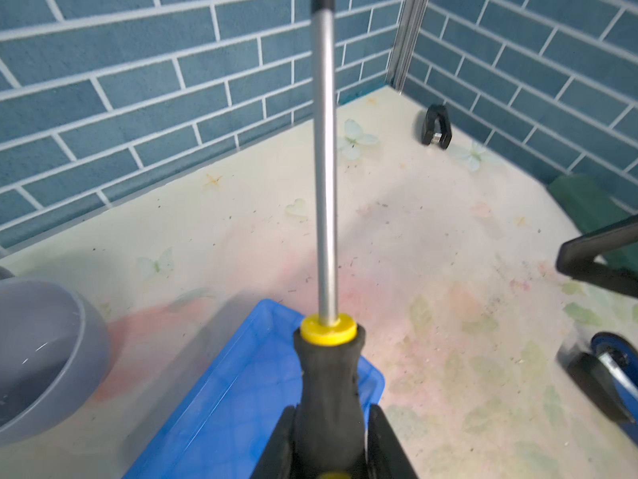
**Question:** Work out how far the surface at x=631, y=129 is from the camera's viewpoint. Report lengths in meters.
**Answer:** 0.414 meters.

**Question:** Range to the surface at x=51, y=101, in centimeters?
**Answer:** 30.4 centimeters.

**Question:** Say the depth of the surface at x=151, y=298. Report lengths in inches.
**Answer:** 12.3 inches.

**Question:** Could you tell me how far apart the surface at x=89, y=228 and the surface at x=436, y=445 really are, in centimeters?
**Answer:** 47.0 centimeters.

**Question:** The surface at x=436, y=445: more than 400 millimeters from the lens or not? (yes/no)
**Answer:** No.

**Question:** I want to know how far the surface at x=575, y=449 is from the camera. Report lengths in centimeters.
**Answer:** 25.0 centimeters.

